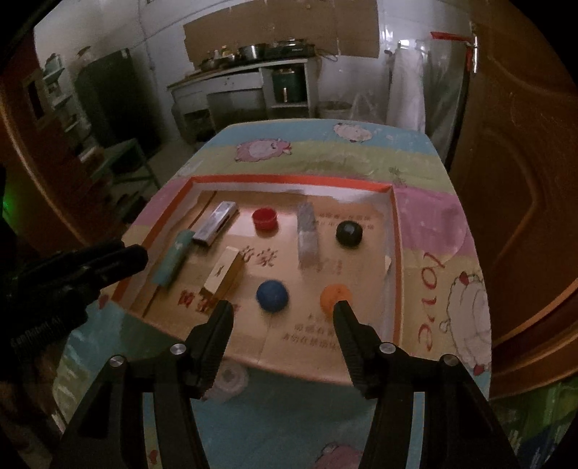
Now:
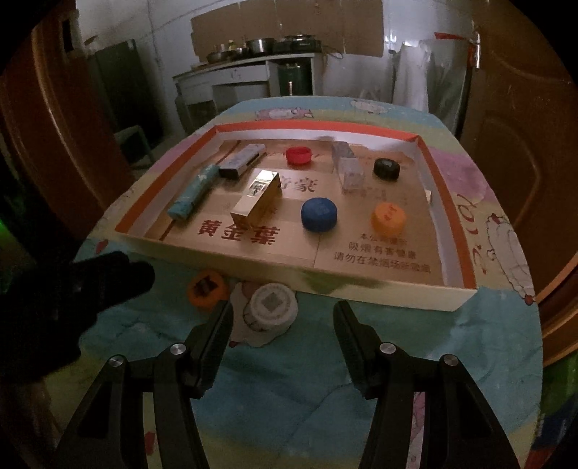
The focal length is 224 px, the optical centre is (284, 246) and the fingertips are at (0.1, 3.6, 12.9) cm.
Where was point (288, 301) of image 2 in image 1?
[239, 377]
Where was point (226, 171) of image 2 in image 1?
[198, 241]
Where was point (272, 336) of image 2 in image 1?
[229, 396]
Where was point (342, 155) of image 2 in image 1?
[301, 226]
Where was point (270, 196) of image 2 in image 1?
[233, 272]
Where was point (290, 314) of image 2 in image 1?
[240, 385]
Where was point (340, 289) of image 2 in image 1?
[280, 370]
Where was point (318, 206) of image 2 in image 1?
[270, 291]
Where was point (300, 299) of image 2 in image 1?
[251, 372]
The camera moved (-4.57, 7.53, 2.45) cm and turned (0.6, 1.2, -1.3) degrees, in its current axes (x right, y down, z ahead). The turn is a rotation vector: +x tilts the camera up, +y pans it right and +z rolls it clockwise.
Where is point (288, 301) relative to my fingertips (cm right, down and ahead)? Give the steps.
In image 1: (239, 377)
Lens distortion: too large to triangulate
Depth ≈ 13.4 cm
Right of the camera = (x - centre x) · depth / focal length = (288 - 284) · 13.4 / 224 = 0.2 cm
Down from the camera = (y - centre y) · depth / focal length = (301 - 246) · 13.4 / 224 = 3.3 cm
From the fingertips = (right, down, depth) - fingertips = (0.2, 3.3, 13.4) - (0.1, 3.6, 12.9) = (0.1, -0.3, 0.5) cm
Between the fingers? maybe
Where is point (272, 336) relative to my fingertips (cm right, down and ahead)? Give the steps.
In image 1: (229, 396)
Lens distortion: too large to triangulate
Depth ≈ 13.2 cm
Right of the camera ≈ -0.8 cm
Down from the camera ≈ 5.6 cm
From the fingertips = (right, down, depth) - fingertips = (-0.8, 5.6, 13.2) - (0.1, 3.6, 12.9) = (-0.9, 2.0, 0.3) cm
Between the fingers? no
